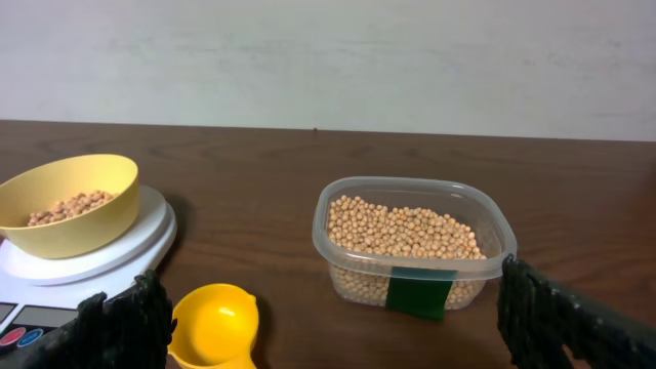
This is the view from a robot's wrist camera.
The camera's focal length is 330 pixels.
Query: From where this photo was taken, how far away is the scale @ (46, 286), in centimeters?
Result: 27.7 cm
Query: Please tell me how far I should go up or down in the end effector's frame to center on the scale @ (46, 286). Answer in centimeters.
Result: down 12.3 cm
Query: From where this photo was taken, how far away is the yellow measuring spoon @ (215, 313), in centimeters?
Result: 25.5 cm
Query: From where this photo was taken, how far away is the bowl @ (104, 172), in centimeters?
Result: 34.2 cm
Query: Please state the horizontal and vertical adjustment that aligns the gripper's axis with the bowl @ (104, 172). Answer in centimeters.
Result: left 23.0 cm, down 6.1 cm
